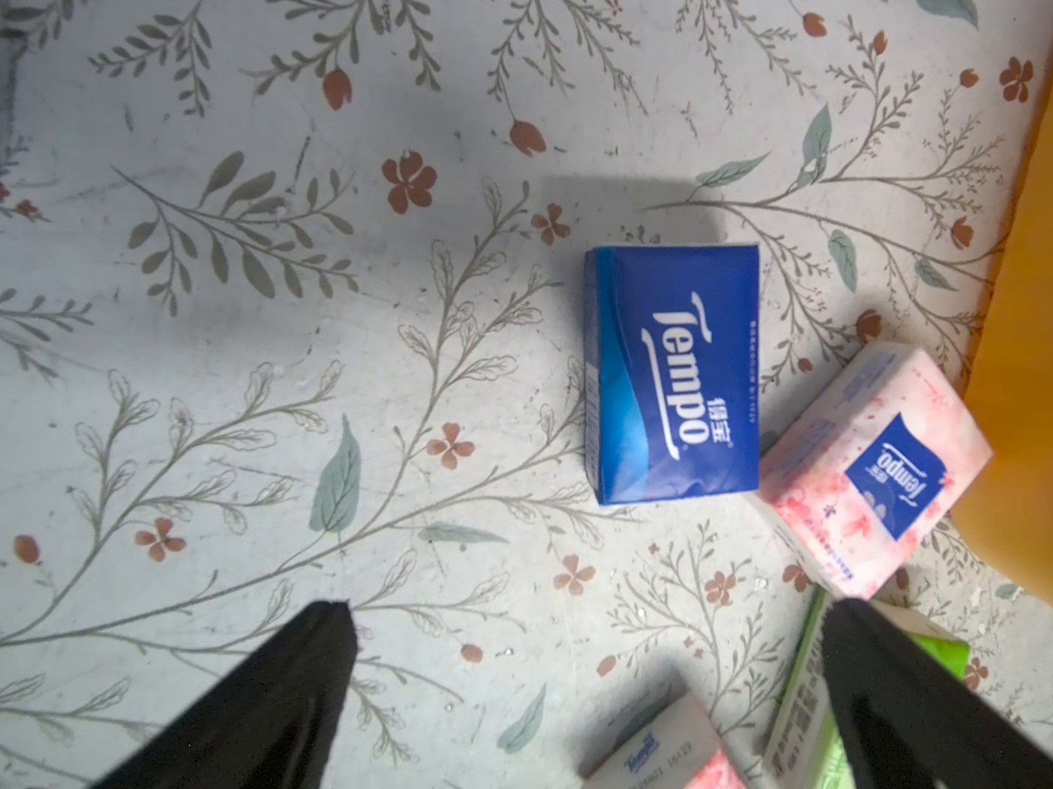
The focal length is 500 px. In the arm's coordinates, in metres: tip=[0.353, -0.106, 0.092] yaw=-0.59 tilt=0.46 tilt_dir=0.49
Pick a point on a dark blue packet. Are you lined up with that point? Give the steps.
Dark blue packet: pixel (674, 373)
Where the gripper would land: (527, 483)
Offset right in the picture ≈ 0.040 m
Offset up in the picture ≈ 0.039 m
Picture right, in the arm's axes = (cos(yaw), sin(yaw)) = (cos(-0.59), sin(-0.59)) = (0.831, -0.556)
Picture up, in the arm's axes = (-sin(yaw), cos(yaw)) = (0.556, 0.831)
Move = offset right × picture right + offset up × picture up = 0.040 × (0.831, -0.556) + 0.039 × (0.556, 0.831) = (0.055, 0.010) m
Goal = tip + move = (0.353, -0.106) + (0.055, 0.010) = (0.408, -0.096) m
Length of the move = √(0.055² + 0.010²) = 0.056 m
Lined up (within 0.02 m)? 0.056 ≥ 0.02, so no
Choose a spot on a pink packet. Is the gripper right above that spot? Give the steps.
Pink packet: pixel (873, 461)
Where the gripper would land: (527, 483)
Offset right in the picture ≈ 0.111 m
Offset up in the picture ≈ 0.009 m
Picture right, in the arm's axes = (cos(yaw), sin(yaw)) = (cos(-0.59), sin(-0.59)) = (0.831, -0.556)
Picture up, in the arm's axes = (-sin(yaw), cos(yaw)) = (0.556, 0.831)
Move = offset right × picture right + offset up × picture up = 0.111 × (0.831, -0.556) + 0.009 × (0.556, 0.831) = (0.097, -0.054) m
Goal = tip + move = (0.353, -0.106) + (0.097, -0.054) = (0.450, -0.160) m
Length of the move = √(0.097² + (-0.054)²) = 0.111 m
Lined up (within 0.02 m)? 0.111 ≥ 0.02, so no
